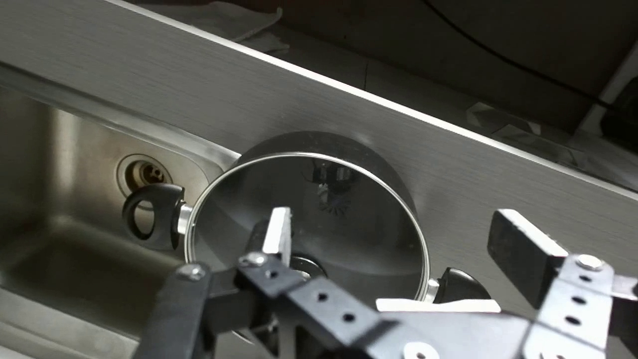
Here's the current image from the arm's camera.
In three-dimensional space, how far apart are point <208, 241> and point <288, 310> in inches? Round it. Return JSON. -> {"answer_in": 14}
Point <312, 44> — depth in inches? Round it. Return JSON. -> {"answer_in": 44}
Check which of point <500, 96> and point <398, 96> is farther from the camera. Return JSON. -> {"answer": "point <500, 96>"}
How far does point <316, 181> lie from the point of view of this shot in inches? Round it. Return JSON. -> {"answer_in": 18}
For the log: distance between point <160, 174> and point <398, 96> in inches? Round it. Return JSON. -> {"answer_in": 23}
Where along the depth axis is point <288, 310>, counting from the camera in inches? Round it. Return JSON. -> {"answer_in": 4}
